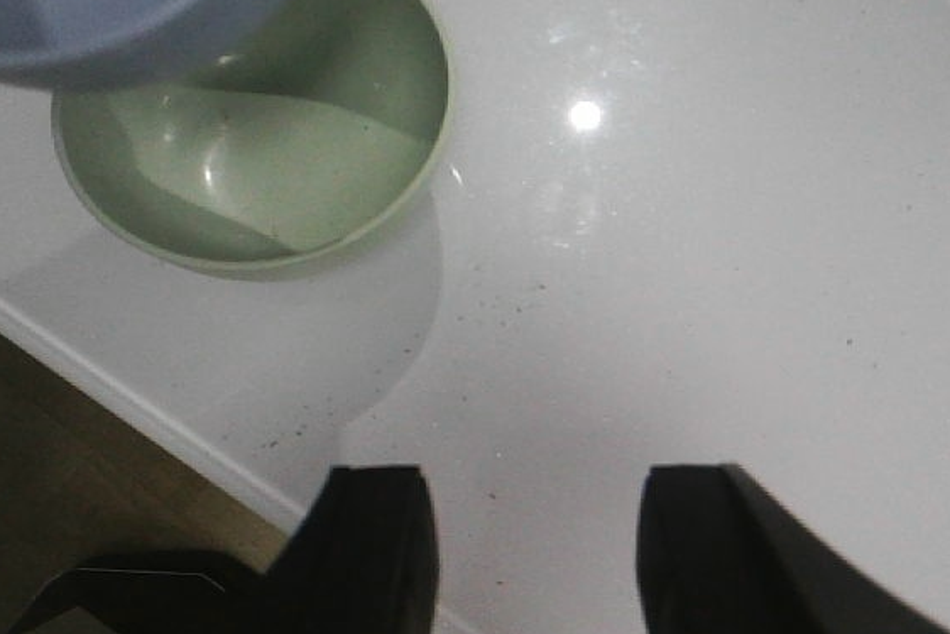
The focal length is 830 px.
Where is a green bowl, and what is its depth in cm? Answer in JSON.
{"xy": [245, 168], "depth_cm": 32.7}
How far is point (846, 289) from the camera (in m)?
0.327
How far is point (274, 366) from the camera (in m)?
0.311
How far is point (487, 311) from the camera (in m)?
0.320
